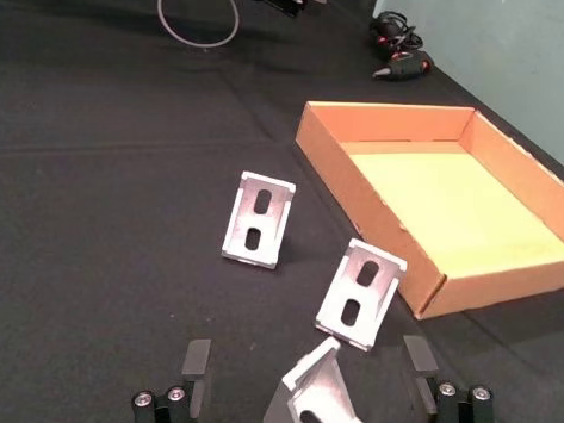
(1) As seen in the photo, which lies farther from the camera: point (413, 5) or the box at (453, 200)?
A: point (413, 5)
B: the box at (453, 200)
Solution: A
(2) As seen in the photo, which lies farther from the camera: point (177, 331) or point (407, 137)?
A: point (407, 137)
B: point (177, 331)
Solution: A
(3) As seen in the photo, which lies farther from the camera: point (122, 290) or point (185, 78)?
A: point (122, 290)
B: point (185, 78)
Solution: B
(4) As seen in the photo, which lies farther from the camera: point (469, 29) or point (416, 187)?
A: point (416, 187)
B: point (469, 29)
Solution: B
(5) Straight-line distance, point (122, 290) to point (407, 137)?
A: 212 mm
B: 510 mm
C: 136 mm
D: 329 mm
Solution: D
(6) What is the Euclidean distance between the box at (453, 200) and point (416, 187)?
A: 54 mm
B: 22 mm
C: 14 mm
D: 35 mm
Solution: D
